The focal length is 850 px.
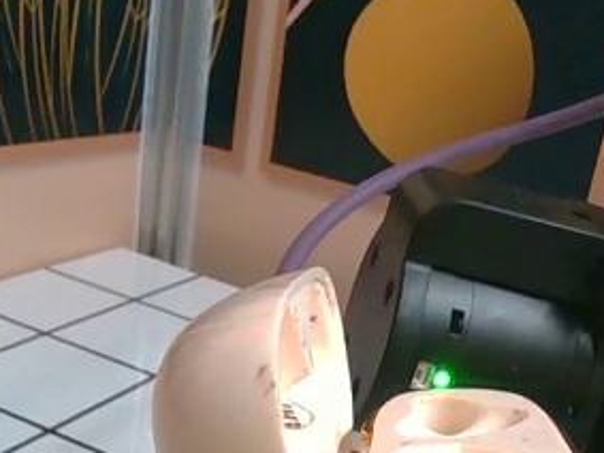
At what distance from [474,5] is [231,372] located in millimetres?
700

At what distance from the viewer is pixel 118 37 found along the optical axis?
2.659 feet

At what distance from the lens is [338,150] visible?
812 millimetres

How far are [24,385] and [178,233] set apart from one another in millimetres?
333

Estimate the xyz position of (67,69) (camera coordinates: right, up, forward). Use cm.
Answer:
(-19.1, 12.8, 76.7)

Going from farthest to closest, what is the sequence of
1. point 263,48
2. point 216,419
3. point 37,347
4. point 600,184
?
point 263,48 → point 600,184 → point 37,347 → point 216,419

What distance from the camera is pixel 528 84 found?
0.715 m

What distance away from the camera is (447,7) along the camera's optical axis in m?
0.740

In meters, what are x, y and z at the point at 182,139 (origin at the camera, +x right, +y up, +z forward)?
(-0.113, 0.082, 0.873)

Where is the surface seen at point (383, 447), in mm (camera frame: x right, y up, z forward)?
(8, -21, 79)

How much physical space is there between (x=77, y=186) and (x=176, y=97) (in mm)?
131

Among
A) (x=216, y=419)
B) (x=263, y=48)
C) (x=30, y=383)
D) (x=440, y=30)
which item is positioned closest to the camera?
(x=216, y=419)

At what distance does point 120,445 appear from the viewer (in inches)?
20.71

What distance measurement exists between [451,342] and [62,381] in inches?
17.82

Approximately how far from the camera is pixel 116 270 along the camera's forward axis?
811 millimetres

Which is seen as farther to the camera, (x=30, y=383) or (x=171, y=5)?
(x=171, y=5)

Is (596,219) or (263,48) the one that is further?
(263,48)

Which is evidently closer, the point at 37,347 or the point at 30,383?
the point at 30,383

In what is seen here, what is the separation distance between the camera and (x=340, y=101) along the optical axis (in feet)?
2.635

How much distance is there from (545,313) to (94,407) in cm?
42.6

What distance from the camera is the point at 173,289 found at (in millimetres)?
784

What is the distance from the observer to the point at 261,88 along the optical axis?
841 mm

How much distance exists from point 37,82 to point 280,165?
8.82 inches
